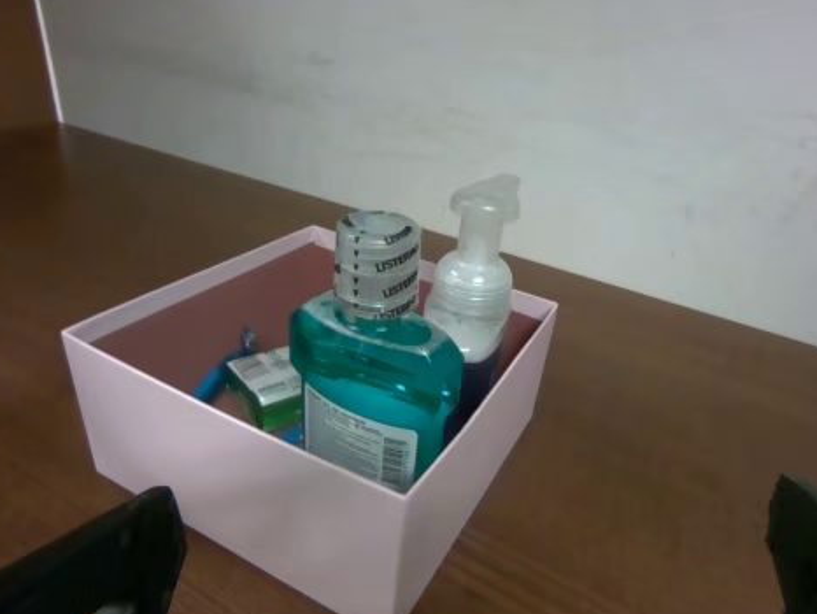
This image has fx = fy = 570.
The mouthwash bottle at (377, 360) lies ahead of the gripper tips, along the gripper axis, by 12 cm.
To be in line with the mouthwash bottle at (377, 360), the fingertips should slide 3 cm to the left.
